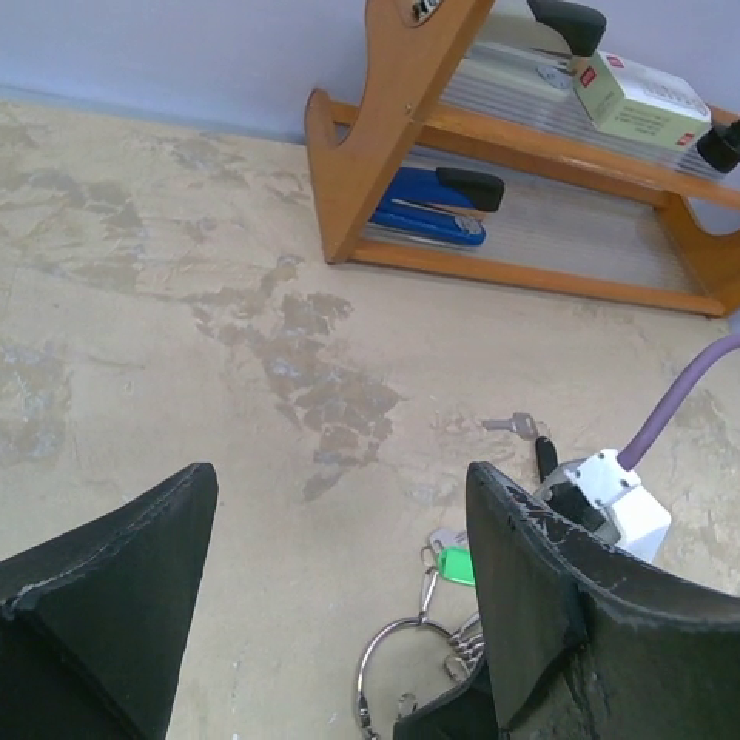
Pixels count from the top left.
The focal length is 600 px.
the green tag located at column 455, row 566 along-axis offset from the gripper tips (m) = 0.095
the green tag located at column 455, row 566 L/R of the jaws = right
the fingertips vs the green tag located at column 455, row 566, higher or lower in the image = higher
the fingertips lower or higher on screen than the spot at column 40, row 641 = higher
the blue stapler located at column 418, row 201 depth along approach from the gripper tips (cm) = 38.7
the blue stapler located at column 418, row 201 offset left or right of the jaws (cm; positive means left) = -5.1
